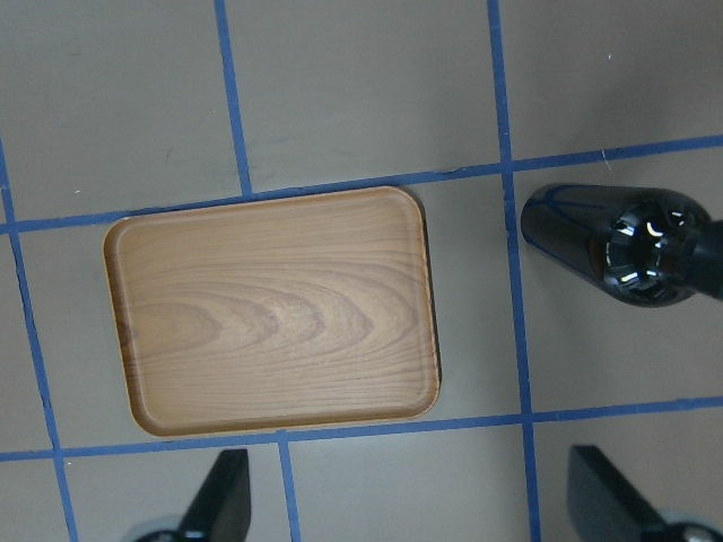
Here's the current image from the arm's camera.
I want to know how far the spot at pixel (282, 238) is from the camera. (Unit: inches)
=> It's about 19.7 inches away.
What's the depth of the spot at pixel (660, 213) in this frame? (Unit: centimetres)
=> Depth: 29.4 centimetres.
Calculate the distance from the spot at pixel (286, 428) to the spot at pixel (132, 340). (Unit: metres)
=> Around 0.178 metres, point to point.
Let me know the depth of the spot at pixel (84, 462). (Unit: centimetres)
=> The spot at pixel (84, 462) sits about 55.0 centimetres away.
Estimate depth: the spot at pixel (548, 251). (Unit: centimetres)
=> The camera is 41.7 centimetres from the spot at pixel (548, 251).
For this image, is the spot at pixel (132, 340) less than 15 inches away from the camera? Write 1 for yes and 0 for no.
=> 0
